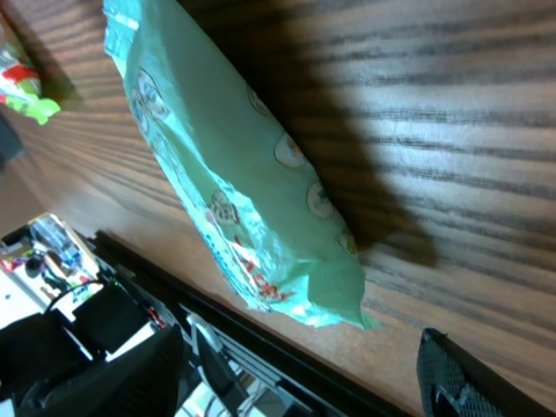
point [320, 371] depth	9.3 inches
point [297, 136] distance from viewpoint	4.7 inches
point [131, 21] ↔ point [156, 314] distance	13.5 inches
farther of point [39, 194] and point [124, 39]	point [39, 194]
